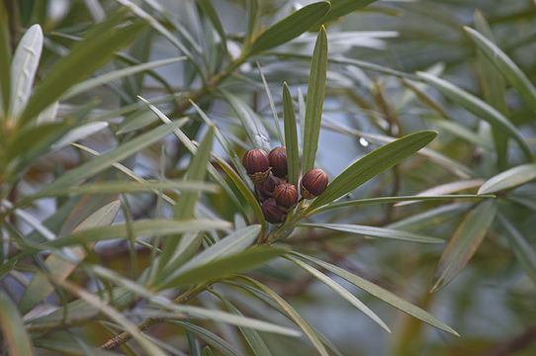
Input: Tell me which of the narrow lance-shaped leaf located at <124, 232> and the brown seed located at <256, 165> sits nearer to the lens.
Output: narrow lance-shaped leaf
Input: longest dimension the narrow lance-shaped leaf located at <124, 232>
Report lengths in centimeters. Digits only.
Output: 6.7
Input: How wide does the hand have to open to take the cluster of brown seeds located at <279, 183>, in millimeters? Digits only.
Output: 31
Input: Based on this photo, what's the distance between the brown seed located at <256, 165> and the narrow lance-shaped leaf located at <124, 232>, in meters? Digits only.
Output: 0.077
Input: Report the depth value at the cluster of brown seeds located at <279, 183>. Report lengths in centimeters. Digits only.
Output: 34.2
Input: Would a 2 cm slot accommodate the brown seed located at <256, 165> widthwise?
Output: yep
